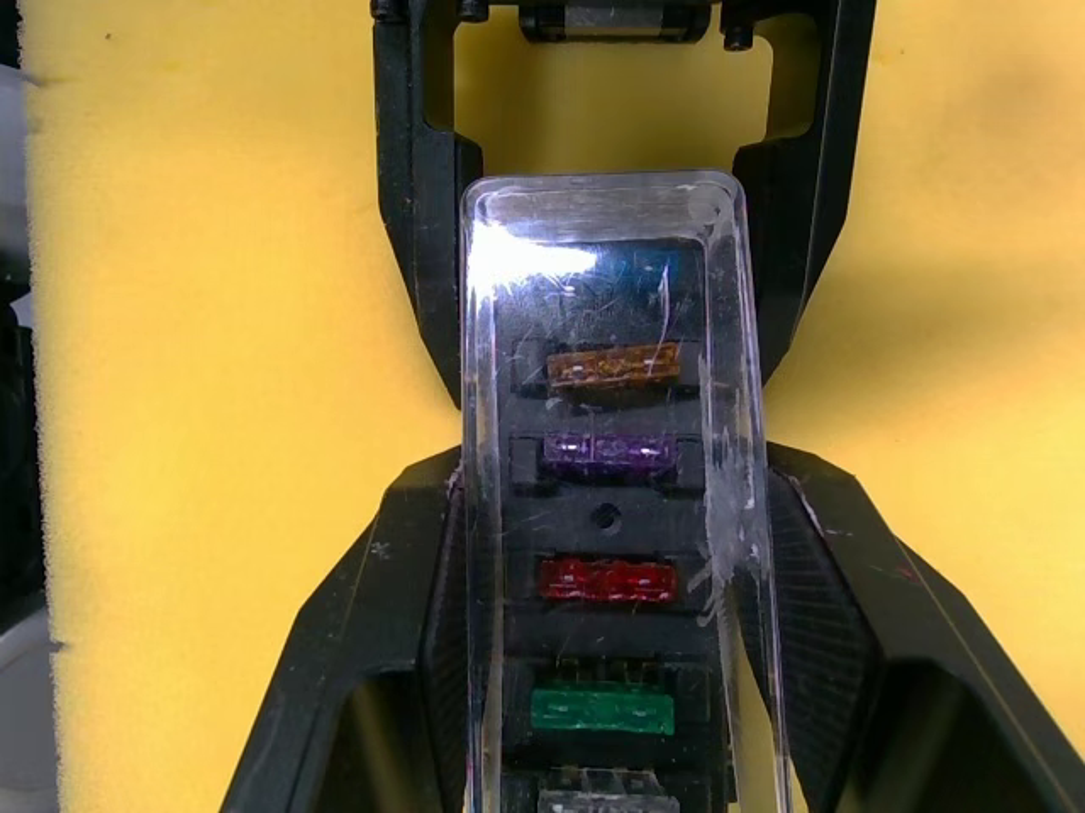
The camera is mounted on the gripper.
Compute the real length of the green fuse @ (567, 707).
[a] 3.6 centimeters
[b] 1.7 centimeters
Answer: b
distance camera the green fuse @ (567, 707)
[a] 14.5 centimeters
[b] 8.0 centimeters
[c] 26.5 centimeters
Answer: b
